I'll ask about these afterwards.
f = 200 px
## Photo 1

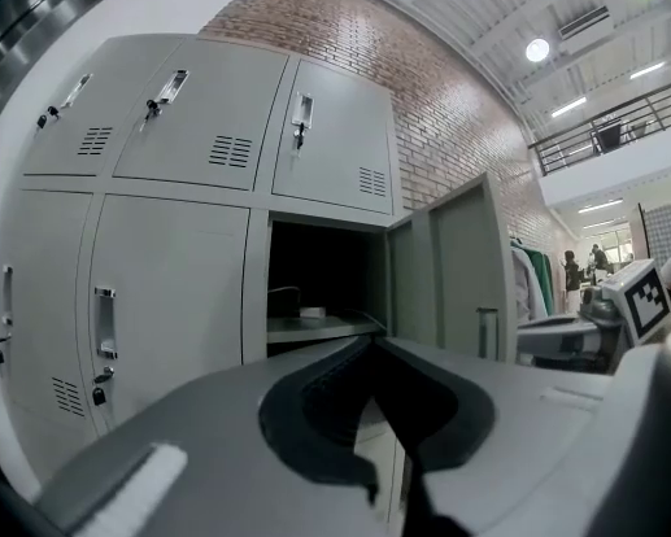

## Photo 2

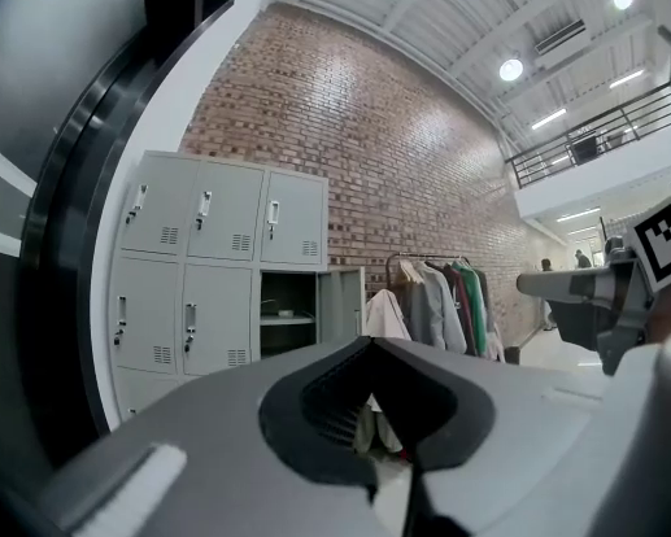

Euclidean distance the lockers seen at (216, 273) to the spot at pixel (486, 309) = 1749 mm.
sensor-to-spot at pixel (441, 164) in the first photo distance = 1054 mm.
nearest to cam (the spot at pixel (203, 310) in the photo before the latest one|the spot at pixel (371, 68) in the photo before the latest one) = The spot at pixel (203, 310) in the photo before the latest one.
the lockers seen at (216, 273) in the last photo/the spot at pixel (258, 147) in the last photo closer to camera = The lockers seen at (216, 273) in the last photo.
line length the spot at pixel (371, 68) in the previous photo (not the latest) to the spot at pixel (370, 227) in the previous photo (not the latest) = 1370 mm.
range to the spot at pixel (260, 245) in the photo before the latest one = 304 mm.
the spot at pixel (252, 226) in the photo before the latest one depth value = 300 mm.
